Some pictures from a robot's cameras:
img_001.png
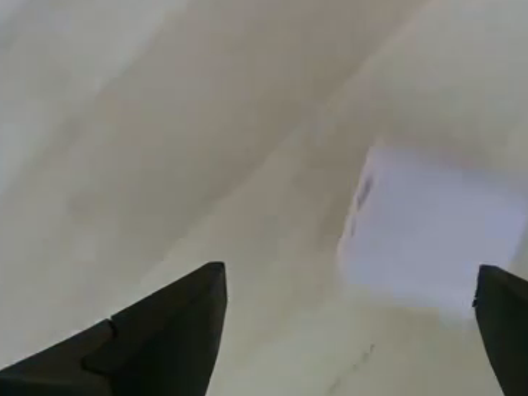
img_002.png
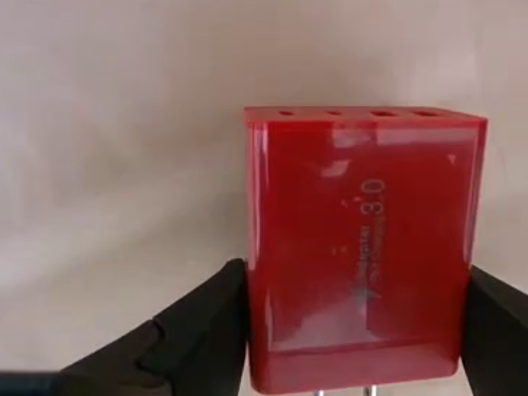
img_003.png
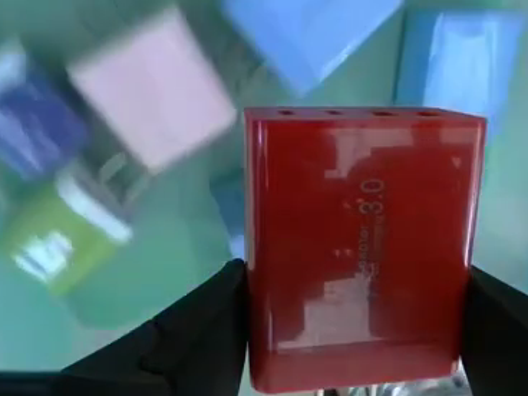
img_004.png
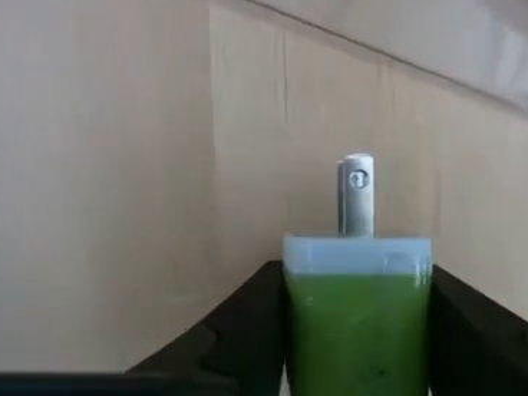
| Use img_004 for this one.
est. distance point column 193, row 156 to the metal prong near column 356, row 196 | 41 mm |
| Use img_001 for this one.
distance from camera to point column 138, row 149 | 147 mm |
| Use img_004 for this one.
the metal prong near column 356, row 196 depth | 94 mm |
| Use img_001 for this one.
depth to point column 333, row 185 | 146 mm |
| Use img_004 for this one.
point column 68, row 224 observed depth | 106 mm |
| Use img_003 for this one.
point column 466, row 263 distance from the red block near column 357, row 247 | 23 mm |
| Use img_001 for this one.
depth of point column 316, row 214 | 148 mm |
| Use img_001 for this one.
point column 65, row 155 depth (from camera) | 149 mm |
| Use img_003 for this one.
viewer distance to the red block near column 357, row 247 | 85 mm |
